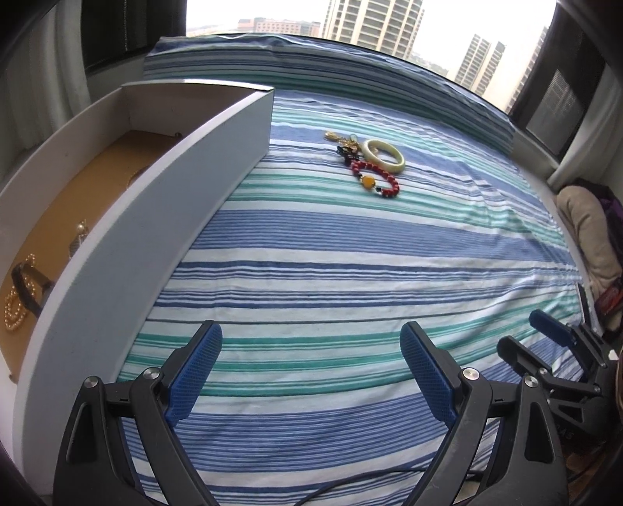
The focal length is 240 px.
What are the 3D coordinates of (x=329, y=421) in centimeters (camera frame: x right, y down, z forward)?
(1.7, 13.1, 16.0)

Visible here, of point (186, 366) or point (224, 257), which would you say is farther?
point (224, 257)

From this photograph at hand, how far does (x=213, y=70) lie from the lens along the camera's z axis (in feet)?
1.377

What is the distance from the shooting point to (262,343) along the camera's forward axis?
187 millimetres

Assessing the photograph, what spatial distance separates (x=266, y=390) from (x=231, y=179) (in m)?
0.219

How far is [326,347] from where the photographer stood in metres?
0.195

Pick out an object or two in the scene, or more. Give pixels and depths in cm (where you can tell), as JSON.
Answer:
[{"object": "dark strap", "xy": [27, 288]}, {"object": "pale jade bangle", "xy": [384, 156]}, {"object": "pearl strand", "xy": [16, 308]}, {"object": "red bead bracelet", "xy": [389, 187]}, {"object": "striped bedspread", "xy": [351, 253], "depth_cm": 25.1}, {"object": "open white drawer", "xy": [156, 218], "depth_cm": 15.3}]

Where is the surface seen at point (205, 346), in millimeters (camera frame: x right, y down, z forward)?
(-45, 38, 92)

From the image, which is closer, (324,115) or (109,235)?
(109,235)

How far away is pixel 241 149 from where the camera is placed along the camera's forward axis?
243mm

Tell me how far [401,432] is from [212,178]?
295 mm

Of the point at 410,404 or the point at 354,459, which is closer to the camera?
the point at 354,459

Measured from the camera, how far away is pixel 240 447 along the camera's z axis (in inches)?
5.40

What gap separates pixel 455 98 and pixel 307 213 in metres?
0.649

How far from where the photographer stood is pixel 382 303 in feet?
0.739

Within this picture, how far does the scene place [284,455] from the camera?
139 millimetres

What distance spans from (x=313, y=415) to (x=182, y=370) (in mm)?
133

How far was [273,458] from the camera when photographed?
136mm
